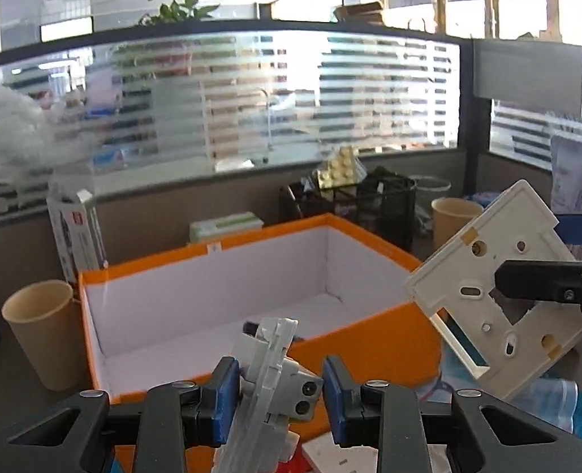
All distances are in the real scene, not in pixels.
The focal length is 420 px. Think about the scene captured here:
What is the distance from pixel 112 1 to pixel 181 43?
192.23 inches

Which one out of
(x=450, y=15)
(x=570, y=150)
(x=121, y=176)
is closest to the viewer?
(x=570, y=150)

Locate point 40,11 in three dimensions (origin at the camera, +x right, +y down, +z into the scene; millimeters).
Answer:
(-2813, -2621, 3681)

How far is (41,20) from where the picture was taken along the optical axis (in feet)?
12.247

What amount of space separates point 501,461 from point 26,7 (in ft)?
17.512

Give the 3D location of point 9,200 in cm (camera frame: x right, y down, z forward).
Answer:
(-36.9, -5.3, 46.7)

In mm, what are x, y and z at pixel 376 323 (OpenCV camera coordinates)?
(62, 63, 297)

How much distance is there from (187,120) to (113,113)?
0.100 m

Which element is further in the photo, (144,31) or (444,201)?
(444,201)

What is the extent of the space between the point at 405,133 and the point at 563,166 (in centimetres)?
33.9

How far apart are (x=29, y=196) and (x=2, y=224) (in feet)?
0.175

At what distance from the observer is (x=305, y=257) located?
49.4 centimetres

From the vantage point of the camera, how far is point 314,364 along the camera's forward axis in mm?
277

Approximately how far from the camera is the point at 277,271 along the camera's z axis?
0.480m

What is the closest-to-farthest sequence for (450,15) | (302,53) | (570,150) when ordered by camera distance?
(570,150) < (302,53) < (450,15)

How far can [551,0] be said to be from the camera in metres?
3.049

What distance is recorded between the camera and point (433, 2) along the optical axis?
4355 mm

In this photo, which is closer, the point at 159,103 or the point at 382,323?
the point at 382,323

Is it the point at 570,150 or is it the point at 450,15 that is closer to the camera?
the point at 570,150

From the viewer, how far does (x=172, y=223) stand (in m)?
0.570

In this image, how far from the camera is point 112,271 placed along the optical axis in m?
0.383

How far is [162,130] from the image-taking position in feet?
1.745

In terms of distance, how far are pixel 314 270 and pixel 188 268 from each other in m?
0.157
